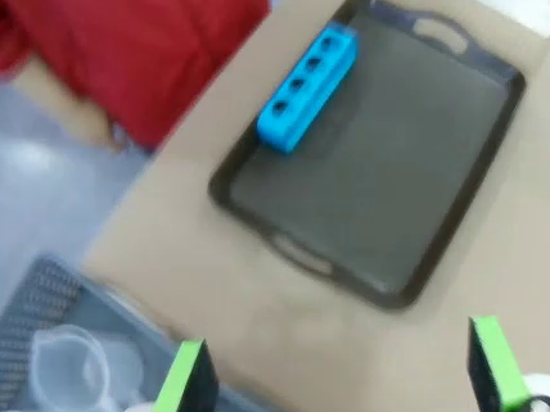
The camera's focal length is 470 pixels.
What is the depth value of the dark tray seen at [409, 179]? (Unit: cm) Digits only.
56.8
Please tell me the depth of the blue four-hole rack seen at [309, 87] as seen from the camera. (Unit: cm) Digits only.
55.7
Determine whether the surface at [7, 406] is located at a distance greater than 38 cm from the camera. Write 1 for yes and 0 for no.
1
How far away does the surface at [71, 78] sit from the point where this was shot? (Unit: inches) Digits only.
25.7
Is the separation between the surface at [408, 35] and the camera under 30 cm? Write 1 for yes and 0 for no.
0
